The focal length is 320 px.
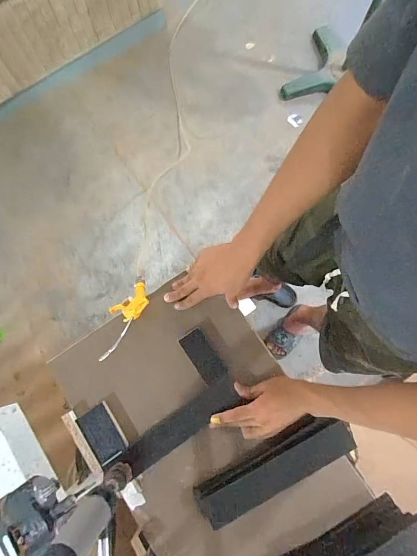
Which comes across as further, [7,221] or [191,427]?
[7,221]

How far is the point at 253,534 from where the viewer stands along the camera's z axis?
605 millimetres

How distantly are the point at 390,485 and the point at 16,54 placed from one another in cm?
256.2

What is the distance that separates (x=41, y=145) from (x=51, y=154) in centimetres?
6.2

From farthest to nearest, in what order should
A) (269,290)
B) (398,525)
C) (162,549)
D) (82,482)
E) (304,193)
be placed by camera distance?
(269,290) > (82,482) > (162,549) > (398,525) > (304,193)

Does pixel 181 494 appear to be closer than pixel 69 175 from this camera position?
Yes

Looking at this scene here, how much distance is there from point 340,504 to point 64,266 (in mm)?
1557

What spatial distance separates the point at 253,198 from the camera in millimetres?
1904

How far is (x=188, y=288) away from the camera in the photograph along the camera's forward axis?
2.125ft

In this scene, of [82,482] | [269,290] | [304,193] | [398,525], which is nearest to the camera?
[304,193]

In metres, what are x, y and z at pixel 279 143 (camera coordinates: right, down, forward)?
(0.424, -0.801, 1.925)

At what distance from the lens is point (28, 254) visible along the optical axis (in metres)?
1.802

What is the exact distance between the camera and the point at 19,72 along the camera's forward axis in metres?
1.606

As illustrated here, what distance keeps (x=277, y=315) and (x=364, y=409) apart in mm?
1088

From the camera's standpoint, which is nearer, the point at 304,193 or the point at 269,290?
the point at 304,193

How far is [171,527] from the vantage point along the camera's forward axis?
0.610 meters

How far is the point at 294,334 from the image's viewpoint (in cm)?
153.6

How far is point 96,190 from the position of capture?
6.267 feet

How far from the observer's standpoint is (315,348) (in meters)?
1.588

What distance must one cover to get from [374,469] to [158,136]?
1987 mm

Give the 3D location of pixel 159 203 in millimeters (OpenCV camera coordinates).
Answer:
(-267, -408, 1764)

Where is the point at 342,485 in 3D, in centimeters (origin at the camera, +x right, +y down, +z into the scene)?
(26.1, 40.7, 63.6)

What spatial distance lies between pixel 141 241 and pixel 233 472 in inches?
53.85
